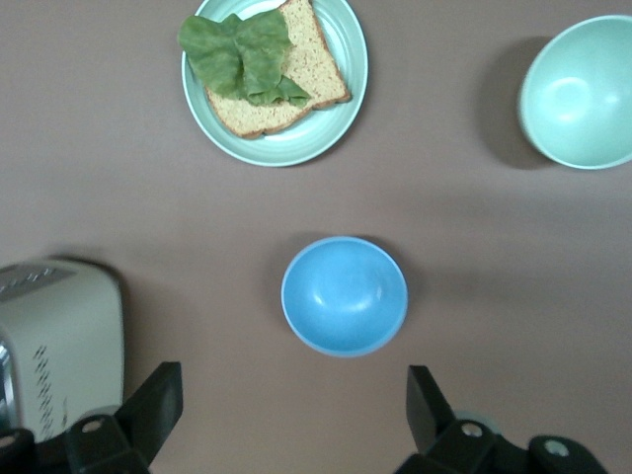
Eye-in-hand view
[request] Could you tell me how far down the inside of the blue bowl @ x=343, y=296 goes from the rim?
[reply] 0.037 m
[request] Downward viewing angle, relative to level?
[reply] 78 degrees
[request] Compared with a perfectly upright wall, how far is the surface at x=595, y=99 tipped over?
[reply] 78 degrees
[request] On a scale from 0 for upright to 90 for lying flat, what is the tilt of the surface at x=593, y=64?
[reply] 55 degrees
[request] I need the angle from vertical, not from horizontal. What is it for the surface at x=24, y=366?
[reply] 2 degrees
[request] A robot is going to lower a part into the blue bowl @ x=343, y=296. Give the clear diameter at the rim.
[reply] 0.129 m
